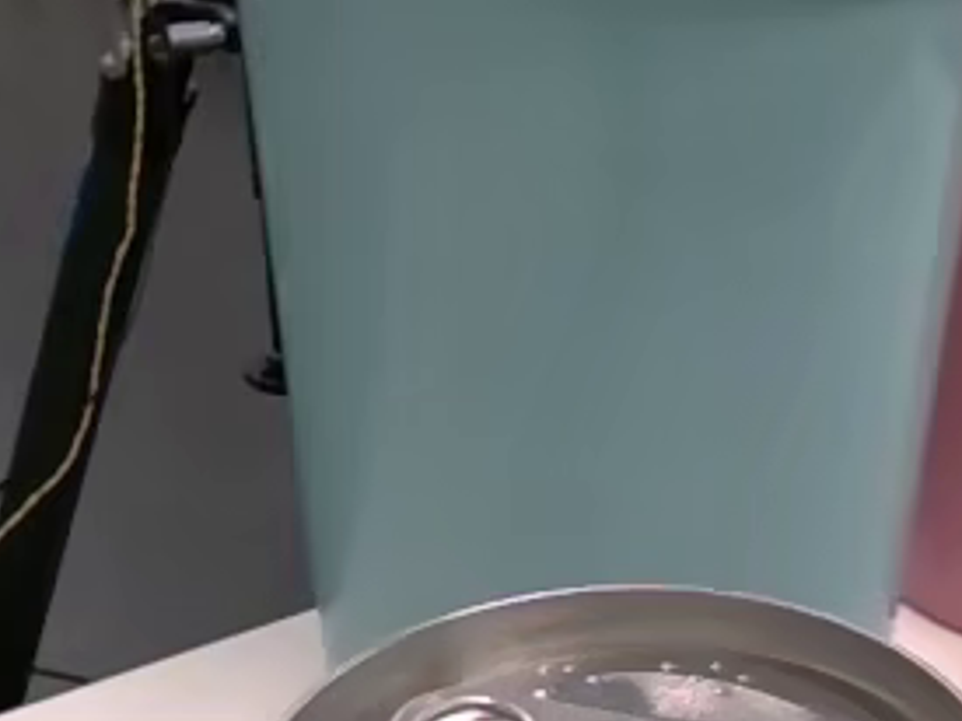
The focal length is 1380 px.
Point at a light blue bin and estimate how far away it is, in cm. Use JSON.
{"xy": [554, 211], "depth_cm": 23.4}
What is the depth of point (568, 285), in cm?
24.1
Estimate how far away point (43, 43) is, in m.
4.782
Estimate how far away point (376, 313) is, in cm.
25.6
